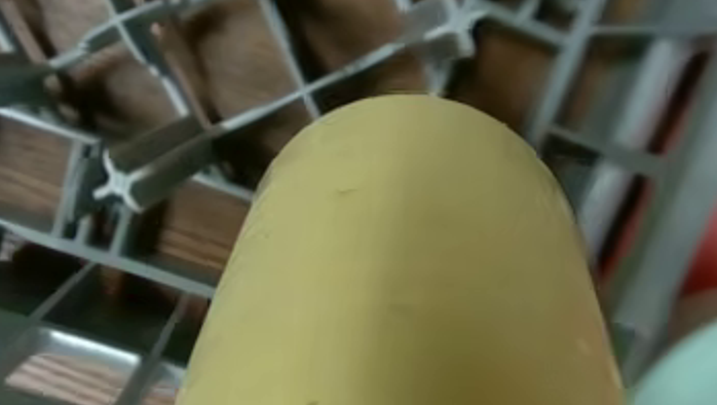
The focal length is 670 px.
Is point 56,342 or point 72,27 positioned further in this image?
point 72,27

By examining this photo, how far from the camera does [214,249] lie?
0.23 metres

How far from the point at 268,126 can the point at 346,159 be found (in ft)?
0.39

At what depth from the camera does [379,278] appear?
0.08 metres

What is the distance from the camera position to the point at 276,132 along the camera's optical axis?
0.22 metres

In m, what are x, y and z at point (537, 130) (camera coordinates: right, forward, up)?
(0.057, 0.213, 0.023)

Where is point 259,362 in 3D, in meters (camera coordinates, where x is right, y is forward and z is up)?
(-0.010, 0.070, -0.017)

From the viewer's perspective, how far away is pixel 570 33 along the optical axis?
207 millimetres

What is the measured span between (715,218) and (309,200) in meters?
0.19

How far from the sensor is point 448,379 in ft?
0.21

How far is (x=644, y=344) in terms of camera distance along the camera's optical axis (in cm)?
13.6

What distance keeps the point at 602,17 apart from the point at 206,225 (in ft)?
0.48

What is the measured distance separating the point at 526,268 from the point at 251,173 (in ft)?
0.49

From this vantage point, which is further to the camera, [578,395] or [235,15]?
[235,15]

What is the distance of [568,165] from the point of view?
192 mm

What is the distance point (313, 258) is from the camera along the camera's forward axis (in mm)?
83

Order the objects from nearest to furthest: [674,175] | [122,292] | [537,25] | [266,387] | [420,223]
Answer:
1. [266,387]
2. [420,223]
3. [674,175]
4. [537,25]
5. [122,292]

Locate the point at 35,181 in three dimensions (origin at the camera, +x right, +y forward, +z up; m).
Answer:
(-0.106, 0.228, 0.006)

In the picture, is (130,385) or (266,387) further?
(130,385)

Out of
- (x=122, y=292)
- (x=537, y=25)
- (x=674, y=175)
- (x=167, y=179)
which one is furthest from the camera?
(x=122, y=292)

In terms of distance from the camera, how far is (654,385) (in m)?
0.24

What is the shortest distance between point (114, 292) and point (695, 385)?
0.22 meters

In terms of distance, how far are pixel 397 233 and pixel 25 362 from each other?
0.12m
